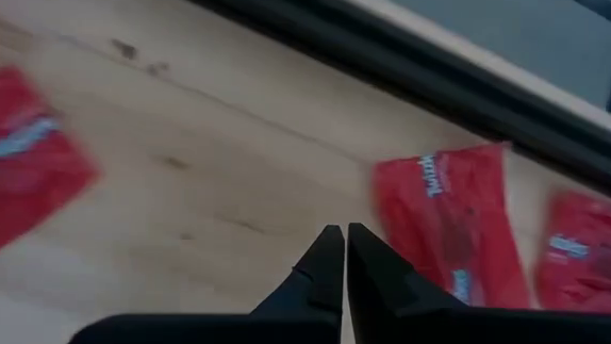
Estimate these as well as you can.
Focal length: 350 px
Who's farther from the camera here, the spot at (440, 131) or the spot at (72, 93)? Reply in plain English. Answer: Between the spot at (440, 131) and the spot at (72, 93), the object deeper in the scene is the spot at (440, 131).
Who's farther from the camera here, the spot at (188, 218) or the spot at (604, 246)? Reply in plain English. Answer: Between the spot at (188, 218) and the spot at (604, 246), the object deeper in the scene is the spot at (604, 246).
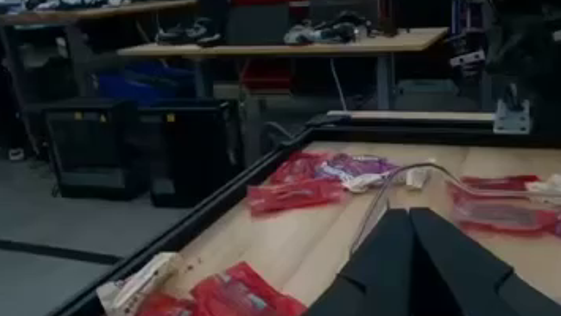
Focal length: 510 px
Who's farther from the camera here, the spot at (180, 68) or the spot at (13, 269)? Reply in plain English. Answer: Between the spot at (180, 68) and the spot at (13, 269), the object deeper in the scene is the spot at (180, 68).
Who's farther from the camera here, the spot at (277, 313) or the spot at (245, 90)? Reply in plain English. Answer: Between the spot at (277, 313) and the spot at (245, 90), the object deeper in the scene is the spot at (245, 90).
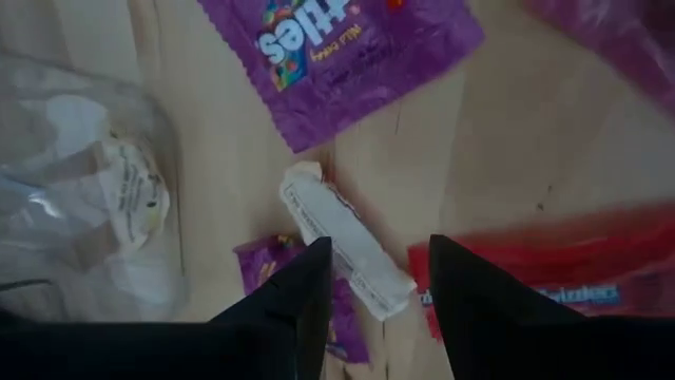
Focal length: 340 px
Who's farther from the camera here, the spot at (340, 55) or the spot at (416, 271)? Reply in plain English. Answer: Between the spot at (340, 55) and the spot at (416, 271), the object deeper in the scene is the spot at (416, 271).
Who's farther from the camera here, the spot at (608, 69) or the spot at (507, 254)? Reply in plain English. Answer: Between the spot at (608, 69) and the spot at (507, 254), the object deeper in the scene is the spot at (507, 254).
